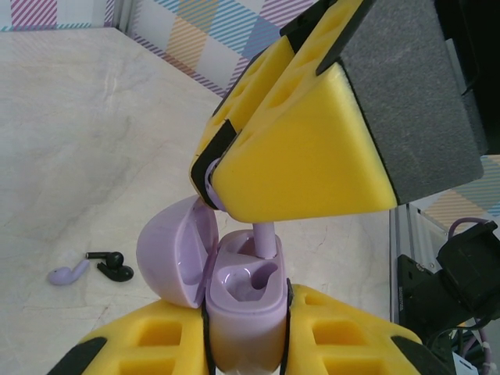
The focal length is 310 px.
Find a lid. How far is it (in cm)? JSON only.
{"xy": [177, 241], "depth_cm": 6.9}
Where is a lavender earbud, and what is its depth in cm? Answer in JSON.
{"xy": [61, 276], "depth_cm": 25.0}
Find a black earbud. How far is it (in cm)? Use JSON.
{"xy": [119, 273], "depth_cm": 27.5}
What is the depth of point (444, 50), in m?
0.068
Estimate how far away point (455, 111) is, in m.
0.071
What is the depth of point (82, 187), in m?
0.332
